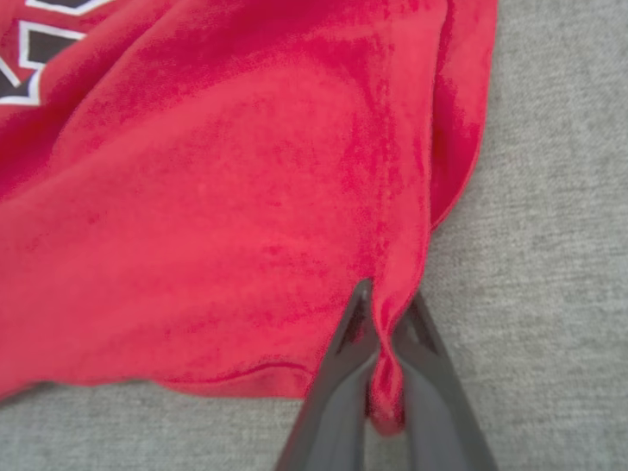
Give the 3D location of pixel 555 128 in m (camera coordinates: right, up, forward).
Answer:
(0.057, 0.026, 0.096)

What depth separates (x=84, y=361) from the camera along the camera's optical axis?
0.116 meters

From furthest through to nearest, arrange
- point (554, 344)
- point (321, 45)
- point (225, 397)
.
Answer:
point (321, 45), point (225, 397), point (554, 344)

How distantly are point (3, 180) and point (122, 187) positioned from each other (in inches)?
1.98

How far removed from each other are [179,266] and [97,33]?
0.082 metres

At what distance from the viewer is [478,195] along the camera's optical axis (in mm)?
97

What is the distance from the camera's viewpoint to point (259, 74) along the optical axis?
0.419 feet

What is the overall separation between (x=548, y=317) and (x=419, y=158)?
1.78 inches

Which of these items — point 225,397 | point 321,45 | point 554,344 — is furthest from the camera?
point 321,45

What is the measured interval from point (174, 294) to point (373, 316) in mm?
54

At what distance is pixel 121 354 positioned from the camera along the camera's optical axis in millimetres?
113

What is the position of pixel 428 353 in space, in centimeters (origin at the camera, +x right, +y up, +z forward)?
(2.1, -2.2, 7.5)

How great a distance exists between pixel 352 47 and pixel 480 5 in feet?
0.118

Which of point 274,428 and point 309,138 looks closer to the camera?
point 274,428

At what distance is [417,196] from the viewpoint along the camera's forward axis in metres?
0.096

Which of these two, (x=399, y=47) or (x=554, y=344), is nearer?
(x=554, y=344)

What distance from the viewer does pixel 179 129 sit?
12.8 cm

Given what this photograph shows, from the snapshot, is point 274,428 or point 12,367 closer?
point 274,428

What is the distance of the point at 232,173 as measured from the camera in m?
0.120

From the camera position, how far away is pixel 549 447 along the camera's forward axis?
0.073m

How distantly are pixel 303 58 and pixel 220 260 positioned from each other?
6.2cm

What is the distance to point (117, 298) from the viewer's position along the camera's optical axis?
11.9cm

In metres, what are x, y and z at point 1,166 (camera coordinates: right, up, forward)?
(-0.100, 0.022, 0.149)
